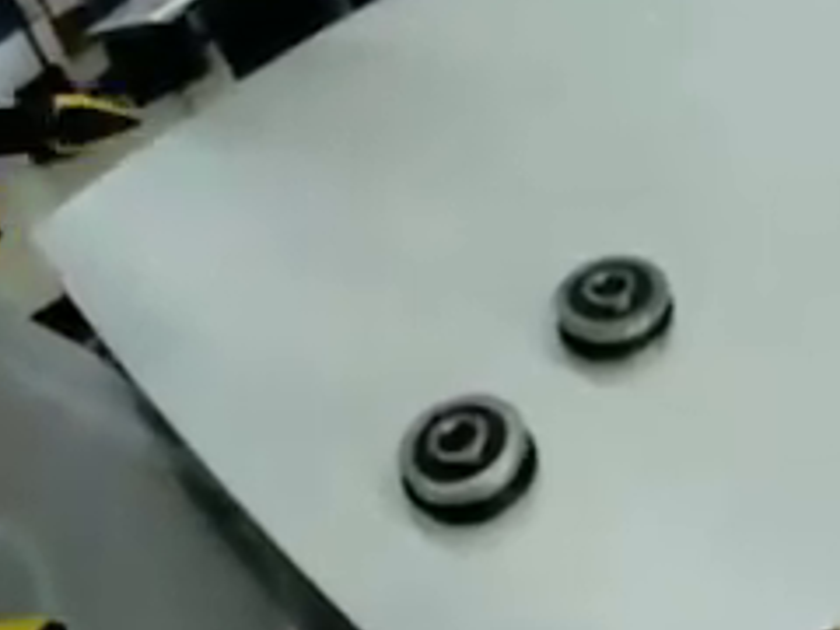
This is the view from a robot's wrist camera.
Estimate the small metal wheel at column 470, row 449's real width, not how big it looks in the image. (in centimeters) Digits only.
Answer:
4.2
